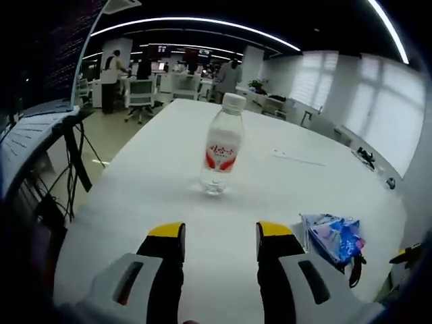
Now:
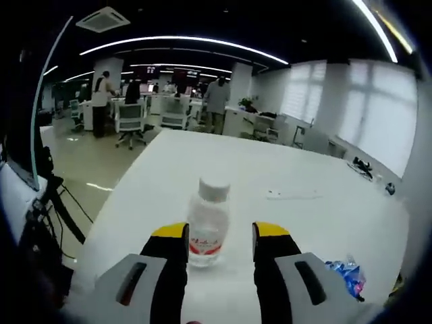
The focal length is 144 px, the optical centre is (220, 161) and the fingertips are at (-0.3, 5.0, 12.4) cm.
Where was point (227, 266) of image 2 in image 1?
[236, 198]
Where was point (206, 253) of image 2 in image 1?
[221, 168]
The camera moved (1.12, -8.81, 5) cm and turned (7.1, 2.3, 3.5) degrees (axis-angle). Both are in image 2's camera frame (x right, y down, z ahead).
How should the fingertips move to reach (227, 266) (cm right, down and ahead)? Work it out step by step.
Same point in image 1: (236, 198)
Lens distortion: too large to triangulate
Depth by eye ≈ 21.4 cm
Right of the camera ≈ 1.3 cm
Down from the camera ≈ 19.5 cm
Offset = (right, down, depth) - fingertips = (1.3, 19.5, 21.4) - (-0.3, 5.0, 12.4) = (1.6, 14.5, 9.0) cm
Between the fingers? no
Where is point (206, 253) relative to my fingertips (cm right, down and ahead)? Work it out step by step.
Same point in image 1: (221, 168)
Lens distortion: too large to triangulate
Depth by eye ≈ 16.9 cm
Right of the camera ≈ -1.9 cm
Down from the camera ≈ 12.7 cm
Offset = (right, down, depth) - fingertips = (-1.9, 12.7, 16.9) - (-0.3, 5.0, 12.4) = (-1.6, 7.7, 4.5) cm
Between the fingers? no
